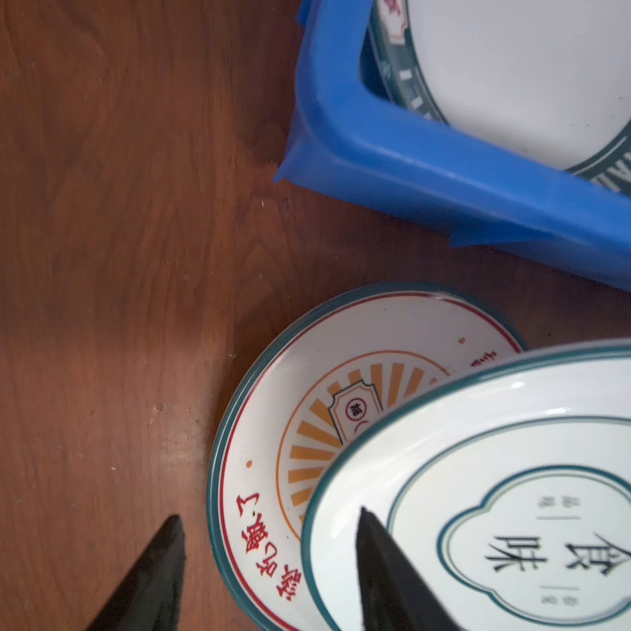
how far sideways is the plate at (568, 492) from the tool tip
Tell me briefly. Something like 0.103 m to the right.
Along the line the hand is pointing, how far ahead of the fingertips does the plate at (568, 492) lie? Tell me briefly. Approx. 0.023 m.
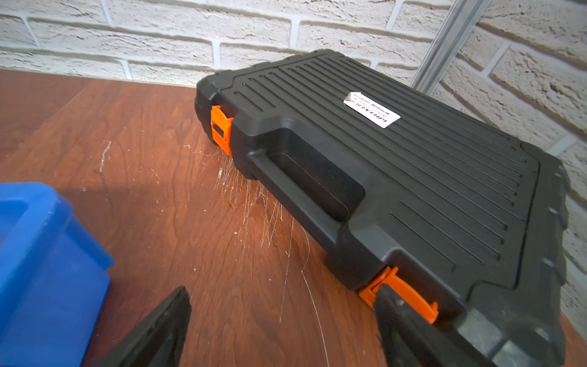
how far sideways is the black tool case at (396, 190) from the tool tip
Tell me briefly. Something like 0.097 m to the right.
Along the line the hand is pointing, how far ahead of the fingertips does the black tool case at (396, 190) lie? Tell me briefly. Approx. 0.084 m.
